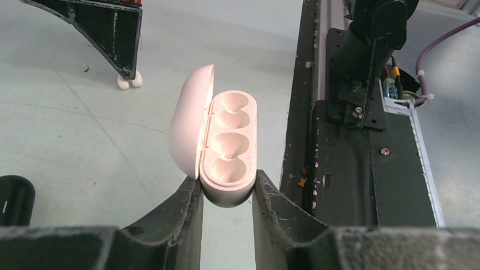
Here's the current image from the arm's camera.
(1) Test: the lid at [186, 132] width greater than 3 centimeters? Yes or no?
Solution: No.
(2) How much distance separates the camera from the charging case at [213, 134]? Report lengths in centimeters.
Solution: 13.1 centimeters.
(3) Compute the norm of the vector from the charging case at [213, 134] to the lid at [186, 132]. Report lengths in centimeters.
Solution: 1.7 centimeters.
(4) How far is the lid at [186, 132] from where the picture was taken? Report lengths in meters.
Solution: 0.117 meters.
